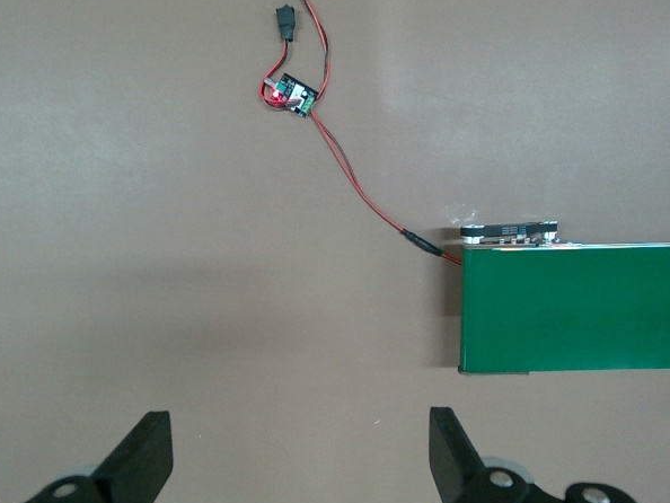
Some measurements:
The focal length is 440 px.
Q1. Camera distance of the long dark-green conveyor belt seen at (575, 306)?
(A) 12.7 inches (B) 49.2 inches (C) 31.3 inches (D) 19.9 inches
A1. D

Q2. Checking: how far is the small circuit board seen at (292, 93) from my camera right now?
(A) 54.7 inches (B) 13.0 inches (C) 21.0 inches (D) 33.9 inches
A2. C

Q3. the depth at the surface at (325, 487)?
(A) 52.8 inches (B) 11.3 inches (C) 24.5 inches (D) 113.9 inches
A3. C

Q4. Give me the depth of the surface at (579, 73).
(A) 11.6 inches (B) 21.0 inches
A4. B

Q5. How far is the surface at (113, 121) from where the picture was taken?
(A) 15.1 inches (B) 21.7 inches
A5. B

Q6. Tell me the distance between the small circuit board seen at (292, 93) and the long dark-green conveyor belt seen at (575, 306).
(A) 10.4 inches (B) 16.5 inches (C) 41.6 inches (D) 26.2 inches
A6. B

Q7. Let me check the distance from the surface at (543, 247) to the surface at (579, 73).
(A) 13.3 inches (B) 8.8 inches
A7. B

